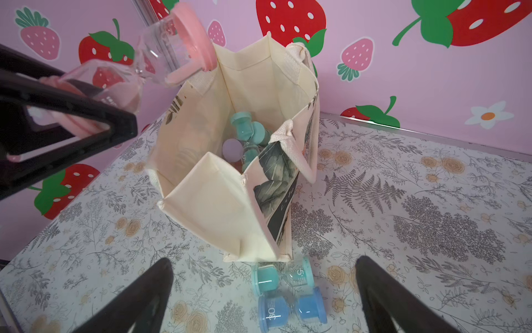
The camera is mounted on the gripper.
(1) What left/right and up/down correction puts the blue hourglass @ x=290, y=310 dead ahead of the jaws? Report lengths in centimetres. Round it. Digits only. Count right and up as positive.
Solution: (+4, -25)
(2) Which way should you move, and how far in each direction, so you point directly at the teal hourglass @ x=280, y=278? Report lengths in centimetres. Round it. Digits only. Use signs: + is right and up.
Solution: (+3, -23)
(3) Distance the end effector must still advance to draw even with the blue hourglass @ x=290, y=310? Report lengths in centimetres. Round it. Digits only.
Solution: 11
